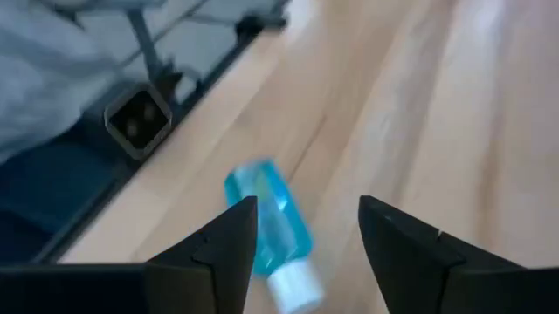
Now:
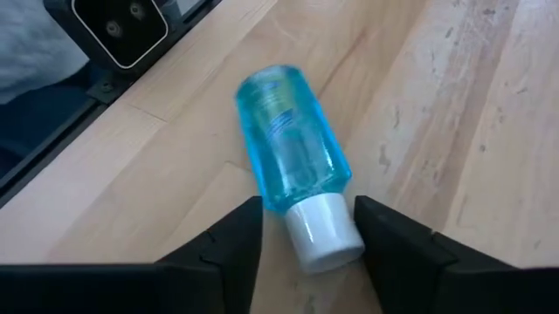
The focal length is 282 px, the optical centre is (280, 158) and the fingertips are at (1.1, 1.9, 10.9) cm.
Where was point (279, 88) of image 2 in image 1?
[255, 183]
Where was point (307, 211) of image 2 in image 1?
[283, 275]
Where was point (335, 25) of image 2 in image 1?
[303, 114]
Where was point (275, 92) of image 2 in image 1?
[252, 185]
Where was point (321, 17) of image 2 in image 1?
[292, 107]
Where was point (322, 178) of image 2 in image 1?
[291, 250]
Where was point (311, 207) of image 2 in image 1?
[285, 272]
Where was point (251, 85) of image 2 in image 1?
[234, 178]
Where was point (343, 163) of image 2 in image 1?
[309, 233]
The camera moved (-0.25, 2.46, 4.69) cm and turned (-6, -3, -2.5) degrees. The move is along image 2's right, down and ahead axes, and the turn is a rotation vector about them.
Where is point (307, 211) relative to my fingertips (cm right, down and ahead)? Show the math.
In image 1: (283, 275)
Lens distortion: small
Corrected for the turn = (283, 275) rotated by (6, 3, 2.5) degrees = (293, 242)
Shift in y = 242 − 211 = 31 px
Pixels from centre = 242 − 158 = 84 px
Depth = (focal length × move down − pixels from centre × move ahead) ÷ shift = (282 × 2.46 − 84 × 4.69) ÷ 31 = (693.72 − 393.96) ÷ 31 = 299.76 ÷ 31 = 9.7 cm
Right of the camera = (x − centre x) × depth ÷ focal length = (307 − 280) × 9.7 ÷ 282 = 0.9 cm
Down from the camera = (y − centre y) × depth ÷ focal length = (211 − 158) × 9.7 ÷ 282 = 1.8 cm
From the fingertips = (right, down, depth) − fingertips = (0.9, 1.8, 9.7) − (1.1, 1.9, 10.9) = (-0.2, -0.1, -1.2) cm
Would closing now pinch that exact spot? yes
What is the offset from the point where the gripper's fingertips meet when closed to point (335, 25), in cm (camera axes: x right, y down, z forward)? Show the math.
In image 1: (303, 114)
Lens distortion: small
Corrected for the turn = (303, 114) rotated by (6, 3, 2.5) degrees = (321, 84)
Shift in y = 84 − 25 = 59 px
Pixels from centre = 84 − 158 = -74 px
Depth = (focal length × move down − pixels from centre × move ahead) ÷ shift = (282 × 2.46 − (-74) × 4.69) ÷ 59 = (693.72 − (-347.06)) ÷ 59 = 1040.78 ÷ 59 = 17.6 cm
Right of the camera = (x − centre x) × depth ÷ focal length = (335 − 280) × 17.6 ÷ 282 = 3.4 cm
Down from the camera = (y − centre y) × depth ÷ focal length = (25 − 158) × 17.6 ÷ 282 = -8.3 cm
From the fingertips = (right, down, depth) − fingertips = (3.4, -8.3, 17.6) − (1.1, 1.9, 10.9) = (2.3, -10.2, 6.7) cm
Would closing now pinch that exact spot? no
